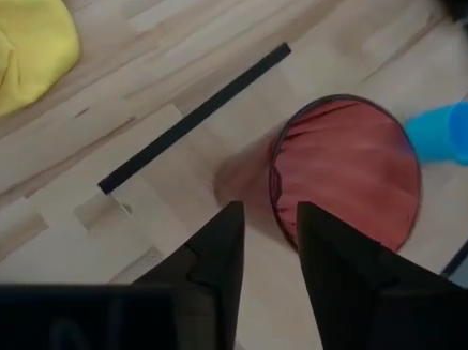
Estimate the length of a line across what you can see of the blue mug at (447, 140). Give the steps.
Real span ≈ 7.8 cm
Endpoints: (447, 106), (447, 161)
Apparent span = 161 - 106 = 55 px
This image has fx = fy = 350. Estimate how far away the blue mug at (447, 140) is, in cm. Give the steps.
Distance = focal length * real span / apparent span = 350 * 7.8 / 55 = 49.6 cm
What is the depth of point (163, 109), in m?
0.449
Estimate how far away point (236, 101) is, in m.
0.322
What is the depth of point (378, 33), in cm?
57.6
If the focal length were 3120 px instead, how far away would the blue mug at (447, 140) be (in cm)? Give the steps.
Distance = focal length * real span / apparent span = 3120 * 7.8 / 55 = 442.5 cm
